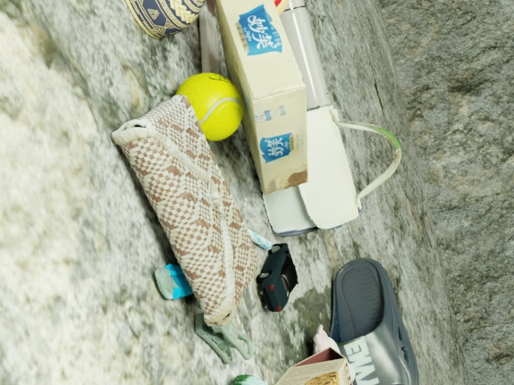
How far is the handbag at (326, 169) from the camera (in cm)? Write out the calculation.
Edges: (340, 113), (276, 234)
True span ≈ 16.4 cm
Span in pixels = √((340 - 276)² + (234 - 113)²) = 137 px
Focal length ≈ 820 px
Depth = focal length × true span / span in pixels = 820 × 16.4 / 137 = 98.2 cm
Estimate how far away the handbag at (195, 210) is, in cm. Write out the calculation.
Edges: (132, 119), (233, 319)
True span ≈ 19.4 cm
Span in pixels = √((233 - 132)² + (319 - 119)²) = 224 px
Depth = focal length × true span / span in pixels = 820 × 19.4 / 224 = 71.0 cm
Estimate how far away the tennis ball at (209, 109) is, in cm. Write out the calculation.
Edges: (194, 74), (233, 133)
True span ≈ 6.7 cm
Span in pixels = √((233 - 194)² + (133 - 74)²) = 71 px
Depth = focal length × true span / span in pixels = 820 × 6.7 / 71 = 77.4 cm
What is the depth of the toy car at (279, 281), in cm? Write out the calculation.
Edges: (288, 245), (262, 305)
True span ≈ 7.4 cm
Span in pixels = √((288 - 262)² + (305 - 245)²) = 65 px
Depth = focal length × true span / span in pixels = 820 × 7.4 / 65 = 93.4 cm
